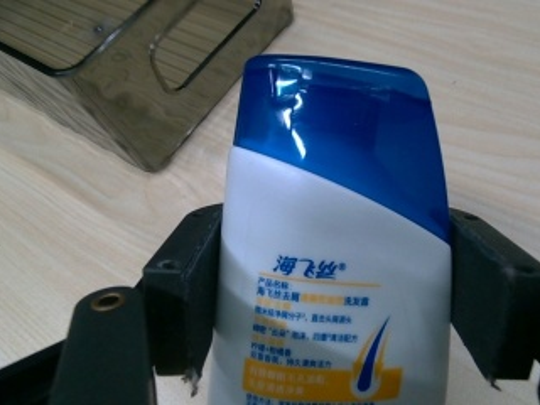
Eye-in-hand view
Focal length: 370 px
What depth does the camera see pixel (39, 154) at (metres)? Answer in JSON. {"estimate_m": 0.238}
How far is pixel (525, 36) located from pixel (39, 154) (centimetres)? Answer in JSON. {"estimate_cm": 30.7}
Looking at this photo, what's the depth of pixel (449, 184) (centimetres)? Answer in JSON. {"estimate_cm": 17.6}
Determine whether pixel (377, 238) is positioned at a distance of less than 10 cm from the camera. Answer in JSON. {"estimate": true}
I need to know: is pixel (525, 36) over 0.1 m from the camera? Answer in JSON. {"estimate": true}
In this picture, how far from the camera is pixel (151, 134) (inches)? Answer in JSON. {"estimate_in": 7.6}
